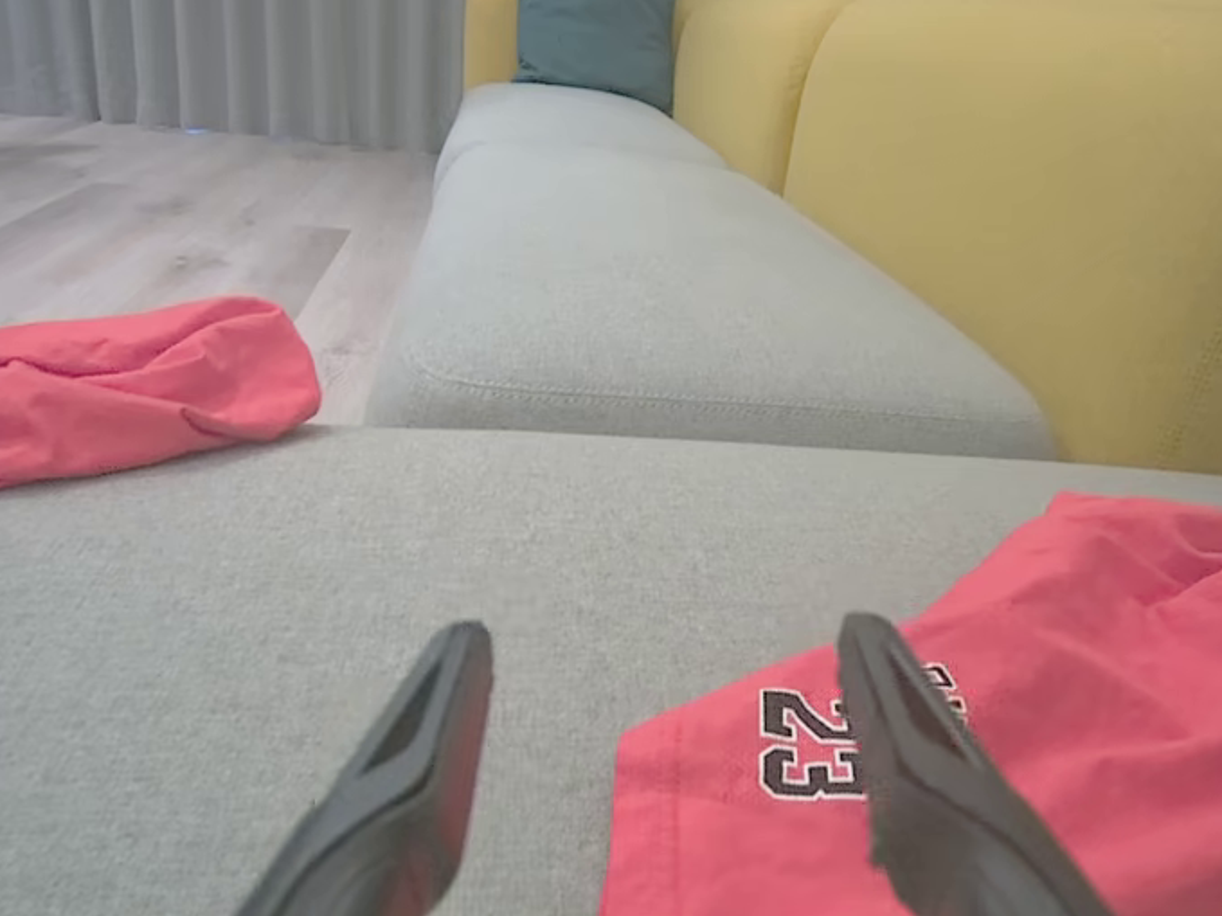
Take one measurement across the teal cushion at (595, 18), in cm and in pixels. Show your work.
Real span ≈ 43.4 cm
Edge pixels: (518, 4), (670, 32)
Apparent span = √((670 − 518)² + (32 − 4)²) = 155 px
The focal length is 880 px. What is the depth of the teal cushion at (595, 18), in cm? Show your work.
Depth = focal length × real span / apparent span = 880 × 43.4 / 155 = 246.4 cm
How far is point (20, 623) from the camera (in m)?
0.286
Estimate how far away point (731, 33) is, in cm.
195.4
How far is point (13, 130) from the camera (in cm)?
289.5
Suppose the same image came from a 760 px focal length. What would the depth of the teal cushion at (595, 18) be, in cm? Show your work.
Depth = focal length × real span / apparent span = 760 × 43.4 / 155 = 212.8 cm
